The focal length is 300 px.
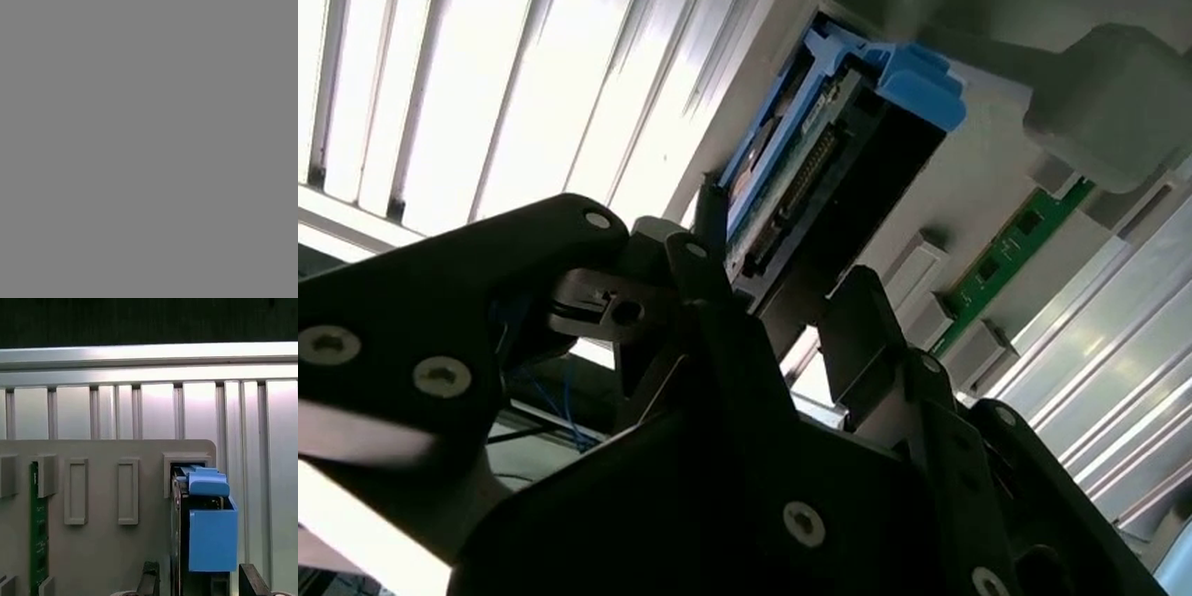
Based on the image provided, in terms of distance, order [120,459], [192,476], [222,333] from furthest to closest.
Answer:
[222,333] → [120,459] → [192,476]

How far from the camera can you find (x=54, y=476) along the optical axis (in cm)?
28.1

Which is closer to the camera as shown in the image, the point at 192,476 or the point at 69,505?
the point at 192,476

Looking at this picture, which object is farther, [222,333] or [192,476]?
[222,333]

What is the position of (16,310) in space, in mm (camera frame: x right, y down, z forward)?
(-474, -491, 1133)

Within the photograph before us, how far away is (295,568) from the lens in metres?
0.277

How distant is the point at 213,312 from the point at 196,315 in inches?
2.48

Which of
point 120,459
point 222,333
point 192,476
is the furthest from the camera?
point 222,333

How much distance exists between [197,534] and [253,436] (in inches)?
7.05

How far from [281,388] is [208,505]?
7.71 inches

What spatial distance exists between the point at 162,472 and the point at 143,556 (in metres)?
0.079

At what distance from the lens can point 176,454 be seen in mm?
265

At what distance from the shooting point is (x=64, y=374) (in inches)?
11.53

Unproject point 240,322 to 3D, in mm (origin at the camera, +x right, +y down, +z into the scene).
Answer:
(332, -454, 1071)

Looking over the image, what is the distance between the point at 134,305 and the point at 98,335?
171 millimetres

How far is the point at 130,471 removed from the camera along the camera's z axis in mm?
273

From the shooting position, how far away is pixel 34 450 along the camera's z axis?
288mm

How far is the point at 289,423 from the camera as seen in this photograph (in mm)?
277

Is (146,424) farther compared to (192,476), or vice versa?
(146,424)

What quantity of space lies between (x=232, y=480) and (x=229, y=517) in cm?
16.1

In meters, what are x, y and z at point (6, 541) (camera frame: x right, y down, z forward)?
(-0.130, 0.086, 0.291)

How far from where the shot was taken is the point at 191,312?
3.552 feet

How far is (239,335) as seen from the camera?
1071 mm
